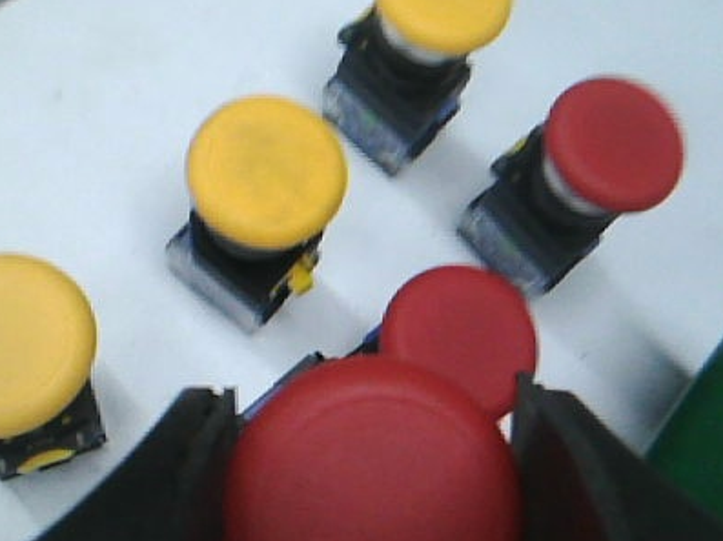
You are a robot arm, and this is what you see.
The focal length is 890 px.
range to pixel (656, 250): 12.4 in
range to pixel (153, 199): 11.1 in
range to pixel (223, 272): 9.7 in
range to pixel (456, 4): 9.2 in
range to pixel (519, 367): 8.2 in
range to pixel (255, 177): 8.2 in
